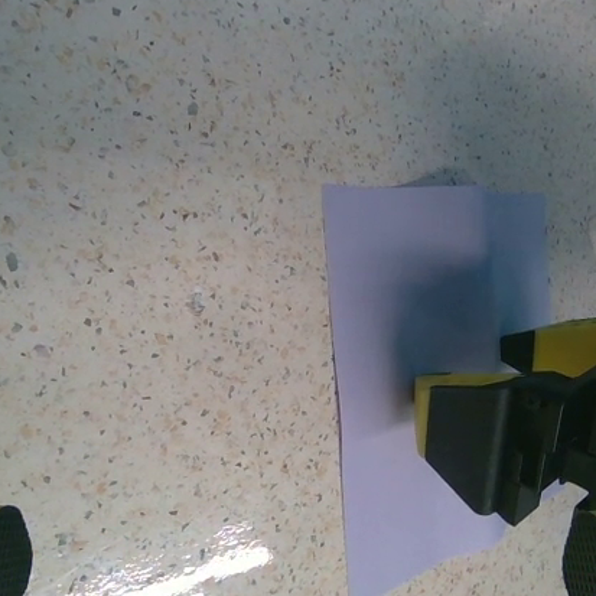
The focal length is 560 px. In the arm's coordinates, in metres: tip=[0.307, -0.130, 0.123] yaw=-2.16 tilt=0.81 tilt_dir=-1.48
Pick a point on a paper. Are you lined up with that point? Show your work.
Paper: at (436, 266)
Where the gripper would land if lowered straight down: (76, 434)
Gap right in the image: about 0.181 m
Gap up in the image: about 0.067 m
Image right, in the arm's axes = (cos(yaw), sin(yaw)) = (cos(-2.16), sin(-2.16)) = (-0.556, -0.831)
Image up, in the arm's axes = (-sin(yaw), cos(yaw)) = (0.831, -0.556)
Move = gap right * image right + gap up * image up = 0.181 * (-0.556, -0.831) + 0.067 * (0.831, -0.556) = (-0.045, -0.188) m
New position = tip + move = (0.307, -0.130) + (-0.045, -0.188) = (0.262, -0.318) m
Length of the move = sqrt((-0.045)^2 + (-0.188)^2) = 0.193 m
Lined up (within 0.02 m)? 0.193 >= 0.02, so no
